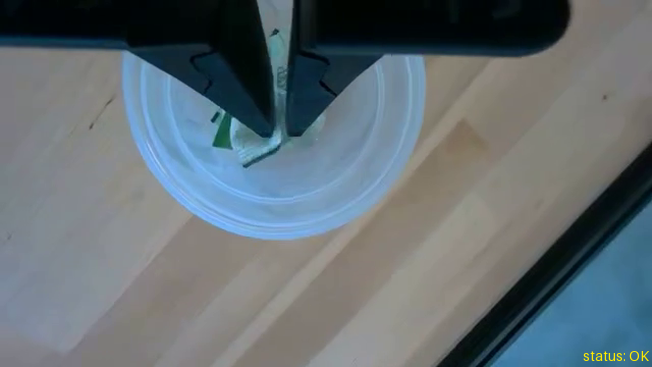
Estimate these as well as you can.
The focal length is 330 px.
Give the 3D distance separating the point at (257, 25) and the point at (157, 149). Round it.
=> Roughly 6 cm in a straight line.
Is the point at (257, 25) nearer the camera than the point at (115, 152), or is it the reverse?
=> The point at (257, 25) sits closer.
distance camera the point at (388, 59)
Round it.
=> I'd estimate 13 cm.
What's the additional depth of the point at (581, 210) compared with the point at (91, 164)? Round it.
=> My estimate is 8 cm.
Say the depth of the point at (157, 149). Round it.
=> Its depth is about 12 cm.
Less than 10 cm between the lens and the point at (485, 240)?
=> no
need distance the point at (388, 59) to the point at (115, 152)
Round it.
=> roughly 16 cm
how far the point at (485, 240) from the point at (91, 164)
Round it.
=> It comes to 27 cm.
